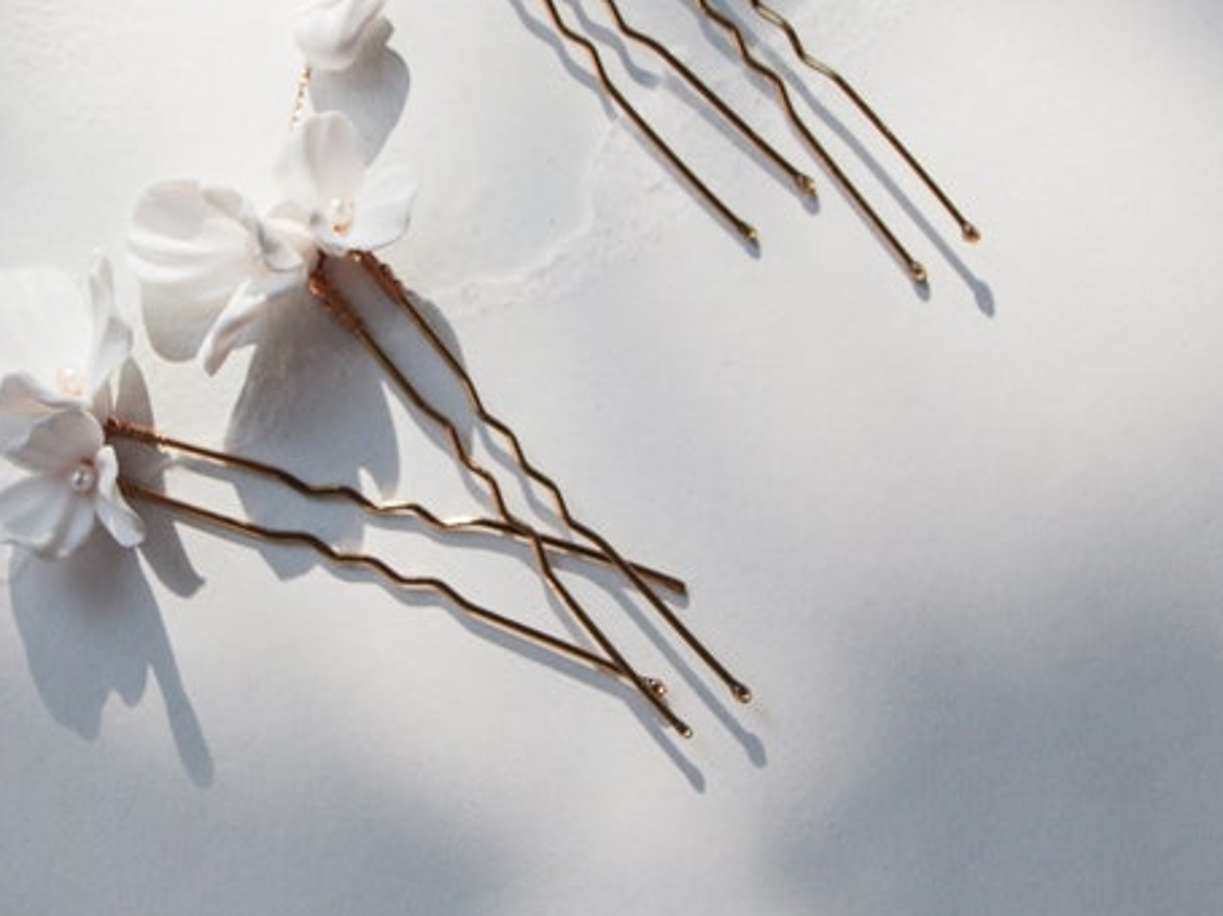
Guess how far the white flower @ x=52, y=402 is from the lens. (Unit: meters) That's 0.391 meters.
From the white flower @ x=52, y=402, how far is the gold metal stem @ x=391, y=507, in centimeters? ~3.9 centimeters
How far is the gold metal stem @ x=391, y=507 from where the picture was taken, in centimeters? The gold metal stem @ x=391, y=507 sits about 39.8 centimeters away.
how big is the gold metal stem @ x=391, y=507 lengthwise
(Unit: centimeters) Around 6.4 centimeters long.
